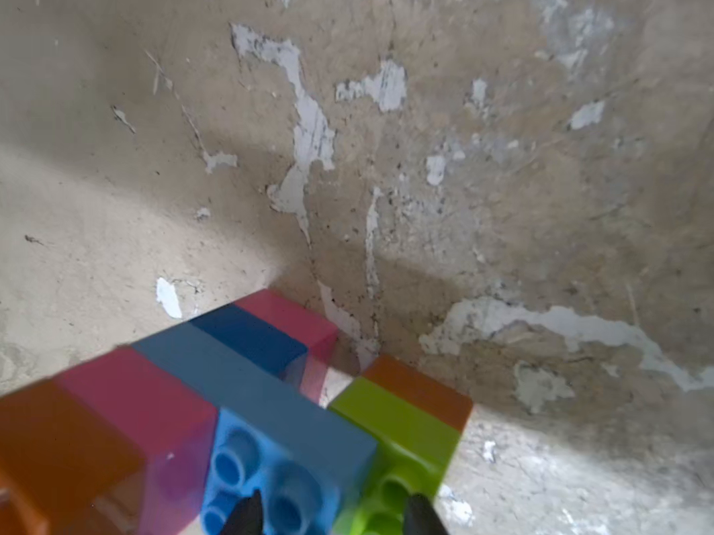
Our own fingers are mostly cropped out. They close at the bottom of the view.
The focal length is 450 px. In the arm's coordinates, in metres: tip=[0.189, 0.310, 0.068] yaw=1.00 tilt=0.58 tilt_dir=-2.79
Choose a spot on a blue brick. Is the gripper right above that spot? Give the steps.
Blue brick: pixel (244, 331)
Spot straight below the gripper: (331, 523)
Offset right in the picture ≈ -0.041 m
Offset up in the picture ≈ 0.027 m
Picture right, in the arm's axes = (cos(yaw), sin(yaw)) = (cos(1.00), sin(1.00)) = (0.540, 0.841)
Picture up, in the arm's axes = (-sin(yaw), cos(yaw)) = (-0.841, 0.540)
Move = offset right × picture right + offset up × picture up = -0.041 × (0.540, 0.841) + 0.027 × (-0.841, 0.540) = (-0.045, -0.020) m
Target = tip + move = (0.189, 0.310) + (-0.045, -0.020) = (0.144, 0.290) m
Length of the move = √((-0.045)² + (-0.020)²) = 0.049 m
Lined up (within 0.02 m)? 0.049 ≥ 0.02, so no
